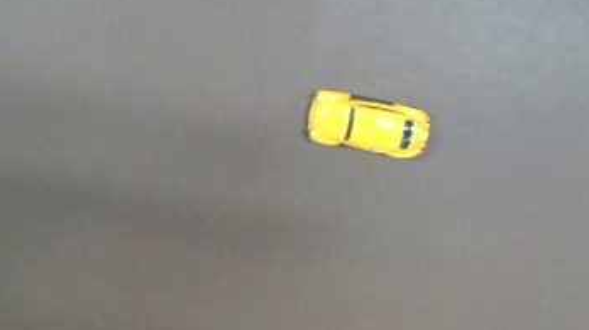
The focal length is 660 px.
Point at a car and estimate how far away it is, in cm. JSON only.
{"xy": [368, 124], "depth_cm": 54.9}
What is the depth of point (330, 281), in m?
0.617
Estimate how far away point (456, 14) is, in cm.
56.9
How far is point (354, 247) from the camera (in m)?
0.611
